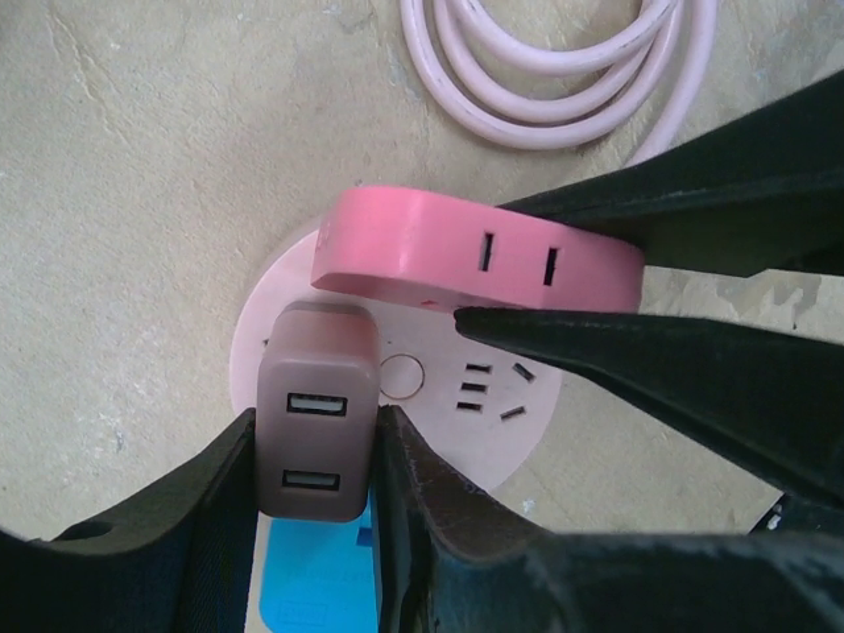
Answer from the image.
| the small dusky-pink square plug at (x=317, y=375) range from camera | 12 centimeters |
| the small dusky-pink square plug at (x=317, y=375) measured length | 5 centimeters |
